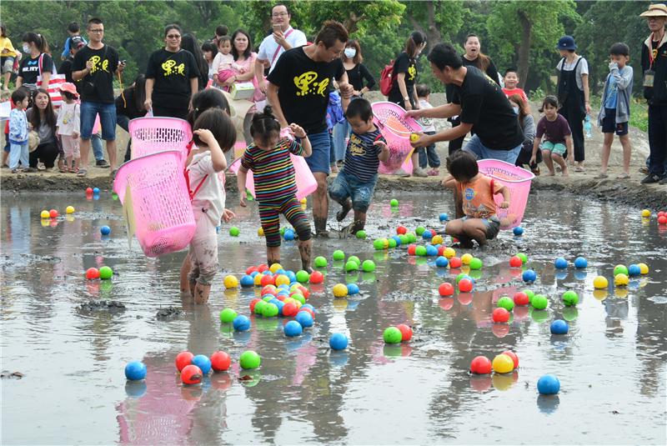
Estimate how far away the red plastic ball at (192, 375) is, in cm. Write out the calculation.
Opposite edges: (180, 375), (202, 375)
Real size ≈ 12.2 cm
Size in the image = 202 − 180 = 22 px
Focal length ≈ 910 px
Depth = focal length × real size / size in the image = 910 × 12.2 / 22 = 504.6 cm
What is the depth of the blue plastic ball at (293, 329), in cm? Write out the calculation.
Opposite edges: (283, 328), (303, 328)
Real size ≈ 12.8 cm
Size in the image = 303 − 283 = 20 px
Depth = focal length × real size / size in the image = 910 × 12.8 / 20 = 582.4 cm
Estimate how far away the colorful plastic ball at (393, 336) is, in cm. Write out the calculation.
Opposite edges: (382, 335), (402, 335)
Real size ≈ 12.1 cm
Size in the image = 402 − 382 = 20 px
Depth = focal length × real size / size in the image = 910 × 12.1 / 20 = 550.5 cm
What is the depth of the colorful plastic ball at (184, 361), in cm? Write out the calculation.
Opposite edges: (175, 367), (193, 354)
Real size ≈ 12.3 cm
Size in the image = √((193 − 175)² + (367 − 354)²) = 22 px
Depth = focal length × real size / size in the image = 910 × 12.3 / 22 = 508.8 cm
